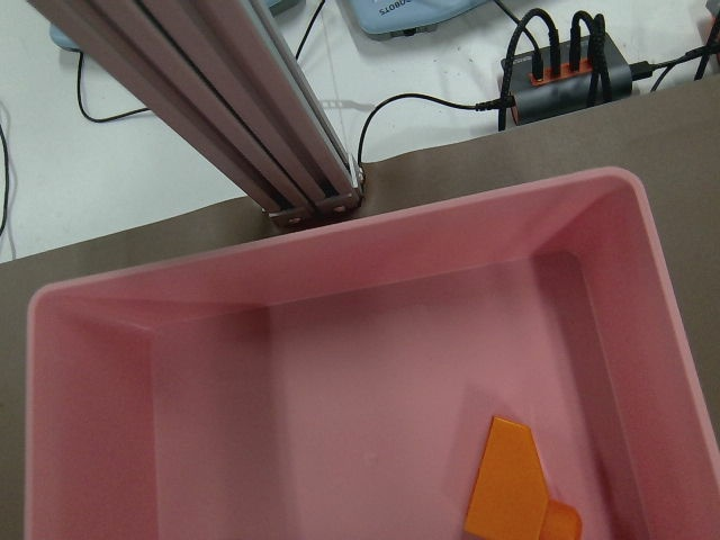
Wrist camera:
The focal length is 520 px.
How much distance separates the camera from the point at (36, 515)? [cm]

26.4

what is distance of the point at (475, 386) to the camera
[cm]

32.2

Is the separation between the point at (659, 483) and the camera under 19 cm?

nope

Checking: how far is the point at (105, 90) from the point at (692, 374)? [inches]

24.4

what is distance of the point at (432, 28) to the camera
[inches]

20.0

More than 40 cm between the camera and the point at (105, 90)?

yep

